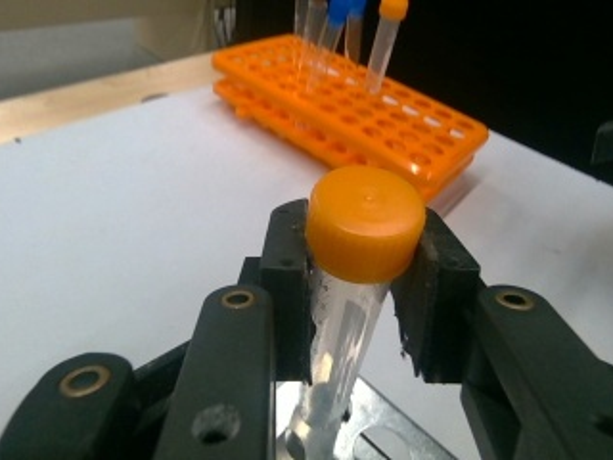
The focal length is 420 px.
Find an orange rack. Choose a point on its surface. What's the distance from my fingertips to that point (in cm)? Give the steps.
Where the fingertips would meet: at (345, 237), depth: about 11.2 cm
Orange rack: at (391, 129), depth: about 34.2 cm
Forward = object depth - fingertip depth = 34.2 - 11.2 = 23.0 cm
Right of the fingertips: about 5.9 cm
Down from the fingertips: about -8.5 cm
Distance = sqrt(forward^2 + right^2 + down^2) = sqrt(23.0^2 + 5.9^2 + (-8.5)^2) = 25.2 cm
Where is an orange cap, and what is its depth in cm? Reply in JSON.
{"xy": [366, 206], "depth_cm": 8.7}
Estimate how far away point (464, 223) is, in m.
0.34
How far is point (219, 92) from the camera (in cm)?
39.9
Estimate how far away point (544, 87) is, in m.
0.88
